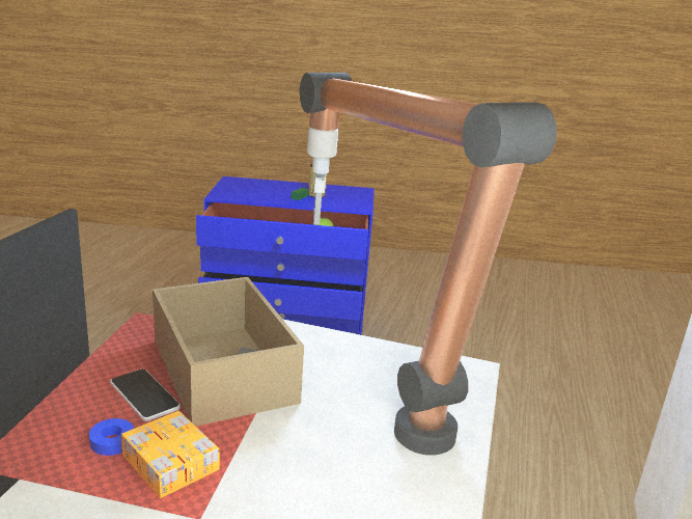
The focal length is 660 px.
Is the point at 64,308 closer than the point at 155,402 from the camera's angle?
No

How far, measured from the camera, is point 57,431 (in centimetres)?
106.1

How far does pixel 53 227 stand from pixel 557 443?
1.704 metres

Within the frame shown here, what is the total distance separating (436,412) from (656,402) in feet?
5.806

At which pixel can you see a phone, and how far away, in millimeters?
[144,394], 1159 millimeters

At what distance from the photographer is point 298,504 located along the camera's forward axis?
960 millimetres

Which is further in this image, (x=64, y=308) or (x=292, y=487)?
(x=64, y=308)

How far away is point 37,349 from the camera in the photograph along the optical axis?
4.868ft

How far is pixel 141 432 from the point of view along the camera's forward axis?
1013 mm

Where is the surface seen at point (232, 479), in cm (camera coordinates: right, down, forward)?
(-17.2, 33.3, 99.6)

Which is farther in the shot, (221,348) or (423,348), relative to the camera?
(221,348)

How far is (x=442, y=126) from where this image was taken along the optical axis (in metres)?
0.937

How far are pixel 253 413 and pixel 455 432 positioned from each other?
34.6 centimetres

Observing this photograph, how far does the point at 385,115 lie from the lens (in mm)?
1080

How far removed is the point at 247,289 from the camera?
1371mm

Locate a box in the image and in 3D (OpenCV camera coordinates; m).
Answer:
(170,453), at (-0.262, 0.289, 0.975)

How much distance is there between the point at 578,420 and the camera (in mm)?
2361

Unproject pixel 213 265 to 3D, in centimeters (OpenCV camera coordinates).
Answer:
(-48.1, 2.1, 237.2)

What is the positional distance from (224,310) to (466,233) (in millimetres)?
645
